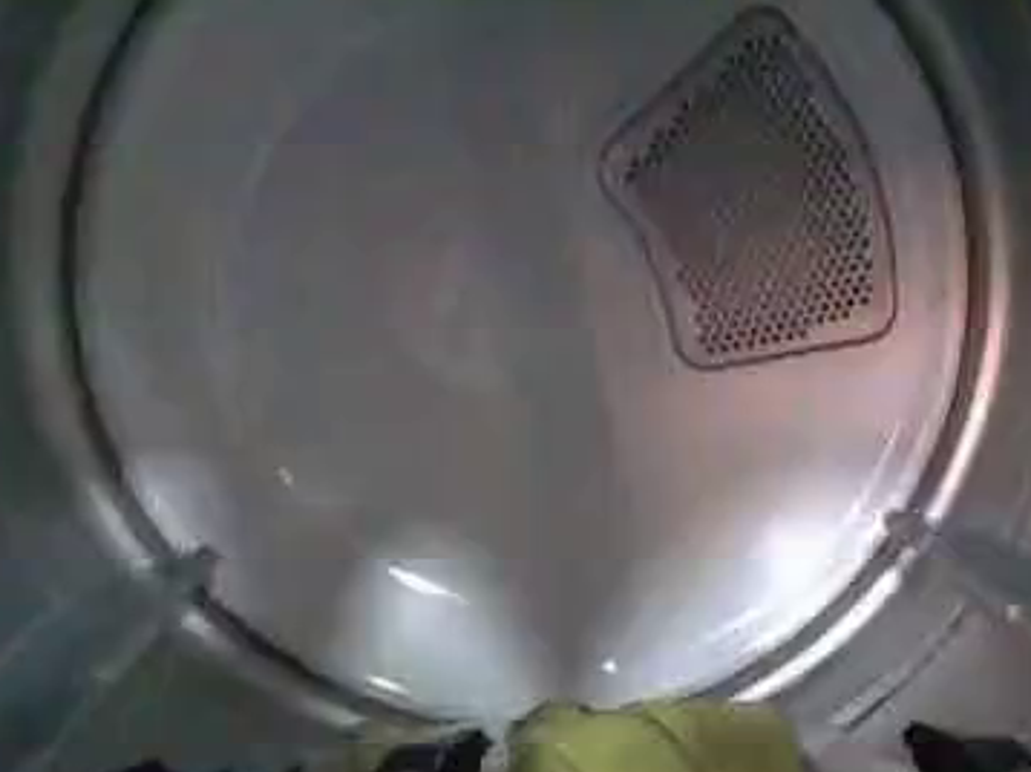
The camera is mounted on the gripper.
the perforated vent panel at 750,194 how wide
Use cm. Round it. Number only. 16
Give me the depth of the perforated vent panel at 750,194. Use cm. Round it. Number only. 64
